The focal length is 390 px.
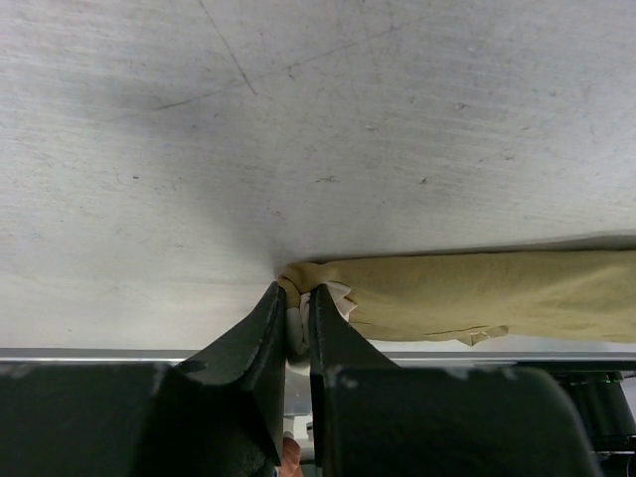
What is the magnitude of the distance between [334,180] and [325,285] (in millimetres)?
49

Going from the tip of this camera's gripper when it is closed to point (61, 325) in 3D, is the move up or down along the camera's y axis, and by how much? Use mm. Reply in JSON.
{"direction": "down", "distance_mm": 25}

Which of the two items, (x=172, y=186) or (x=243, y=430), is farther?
(x=172, y=186)

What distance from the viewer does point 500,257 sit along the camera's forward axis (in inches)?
5.53

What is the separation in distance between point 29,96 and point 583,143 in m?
0.116

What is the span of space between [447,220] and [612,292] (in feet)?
0.281

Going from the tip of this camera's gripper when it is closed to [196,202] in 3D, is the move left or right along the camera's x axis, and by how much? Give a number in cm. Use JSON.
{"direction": "left", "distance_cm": 2.7}

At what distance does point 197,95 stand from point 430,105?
4.5cm

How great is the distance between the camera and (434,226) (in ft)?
0.397

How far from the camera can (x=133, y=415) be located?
0.034 m

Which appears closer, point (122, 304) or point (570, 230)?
point (570, 230)

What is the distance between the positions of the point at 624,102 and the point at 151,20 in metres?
0.090

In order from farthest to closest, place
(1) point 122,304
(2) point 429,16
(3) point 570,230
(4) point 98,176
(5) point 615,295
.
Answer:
(1) point 122,304
(5) point 615,295
(3) point 570,230
(4) point 98,176
(2) point 429,16

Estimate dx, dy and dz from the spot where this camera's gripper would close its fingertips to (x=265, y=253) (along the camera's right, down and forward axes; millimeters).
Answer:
(-12, -13, -16)

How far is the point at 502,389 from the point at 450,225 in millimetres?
94

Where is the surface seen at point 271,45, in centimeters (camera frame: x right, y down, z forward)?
(-0.7, -3.2, 6.4)

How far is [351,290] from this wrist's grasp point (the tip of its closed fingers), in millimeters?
19

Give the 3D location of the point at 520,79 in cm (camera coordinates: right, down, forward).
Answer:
(3.8, -3.1, 7.2)

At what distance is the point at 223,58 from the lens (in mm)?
65

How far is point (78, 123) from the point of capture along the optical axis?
0.077 meters

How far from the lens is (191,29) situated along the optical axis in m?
0.061

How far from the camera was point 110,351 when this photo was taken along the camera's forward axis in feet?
0.809

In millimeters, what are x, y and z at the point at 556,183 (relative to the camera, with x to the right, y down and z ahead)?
(64, -16, 103)

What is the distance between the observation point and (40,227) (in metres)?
0.111

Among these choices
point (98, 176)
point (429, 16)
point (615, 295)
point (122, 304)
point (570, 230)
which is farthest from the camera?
point (122, 304)

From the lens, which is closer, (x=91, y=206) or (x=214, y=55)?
(x=214, y=55)

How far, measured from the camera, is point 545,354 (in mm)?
341
